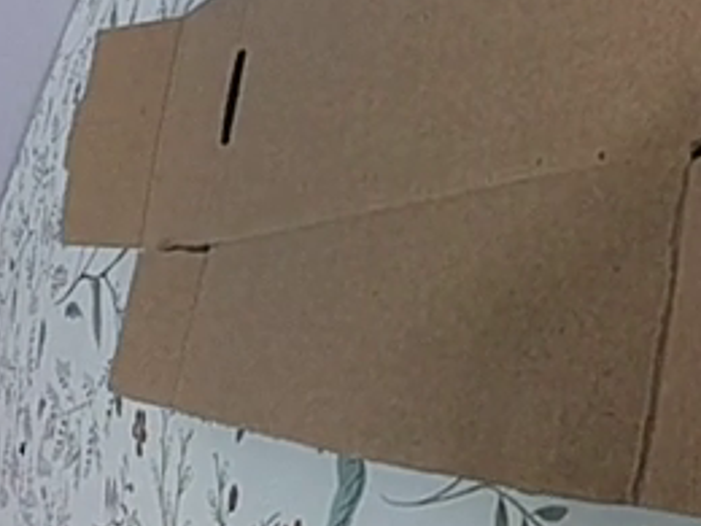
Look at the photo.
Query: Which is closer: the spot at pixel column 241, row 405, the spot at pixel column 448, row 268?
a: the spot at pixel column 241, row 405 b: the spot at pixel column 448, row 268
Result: b: the spot at pixel column 448, row 268
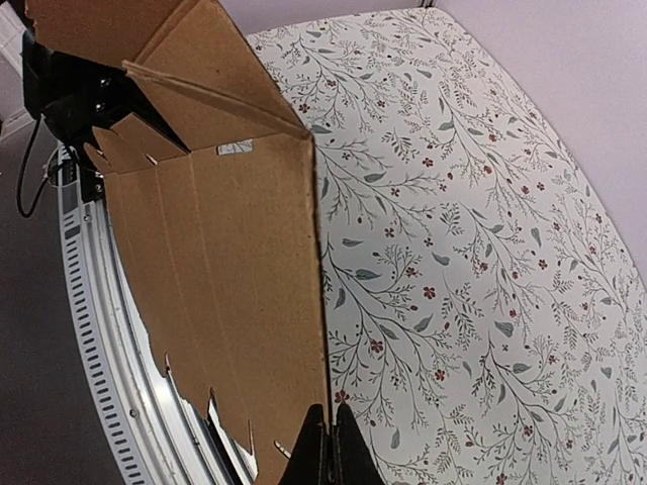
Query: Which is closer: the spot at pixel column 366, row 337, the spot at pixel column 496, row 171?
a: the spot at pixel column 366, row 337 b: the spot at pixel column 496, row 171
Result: a: the spot at pixel column 366, row 337
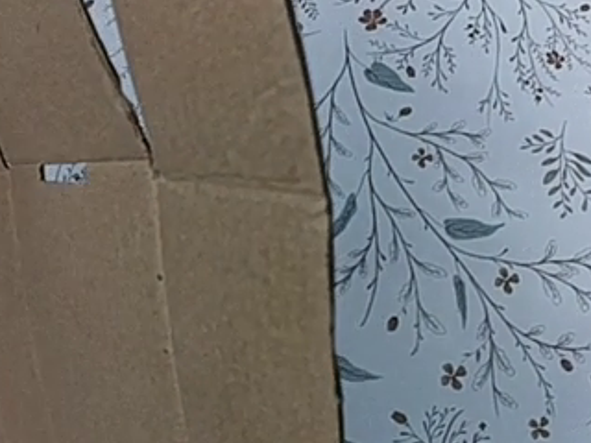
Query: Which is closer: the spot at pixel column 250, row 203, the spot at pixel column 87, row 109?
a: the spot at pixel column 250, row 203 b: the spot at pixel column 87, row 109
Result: a: the spot at pixel column 250, row 203
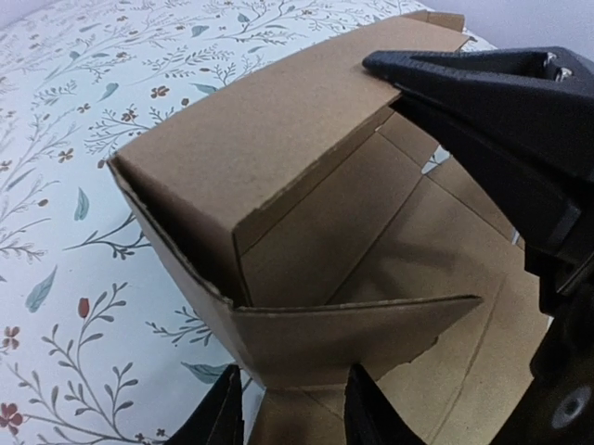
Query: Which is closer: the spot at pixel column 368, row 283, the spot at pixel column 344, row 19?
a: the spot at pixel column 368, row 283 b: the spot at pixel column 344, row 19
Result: a: the spot at pixel column 368, row 283
